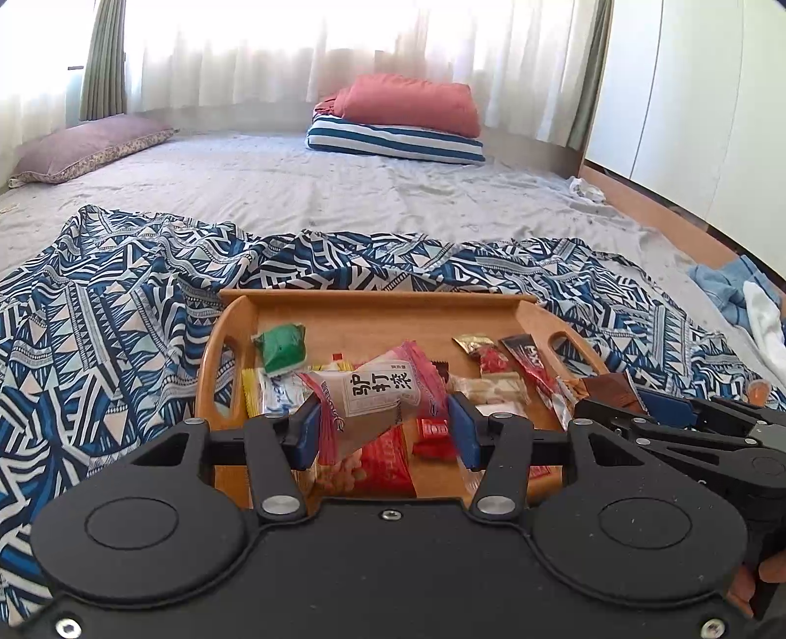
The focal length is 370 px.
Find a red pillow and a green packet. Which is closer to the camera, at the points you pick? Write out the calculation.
Red pillow: pixel (380, 98), depth ≈ 112.5 cm
Green packet: pixel (282, 344), depth ≈ 28.0 cm
Comparison: 28.0 < 112.5
Closer: green packet
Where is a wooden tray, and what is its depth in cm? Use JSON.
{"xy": [361, 325], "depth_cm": 36.4}
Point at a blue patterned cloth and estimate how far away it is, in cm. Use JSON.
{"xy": [107, 320], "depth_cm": 30.3}
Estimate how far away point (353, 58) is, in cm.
126.3
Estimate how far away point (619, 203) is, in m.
1.194
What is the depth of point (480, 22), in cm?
120.0
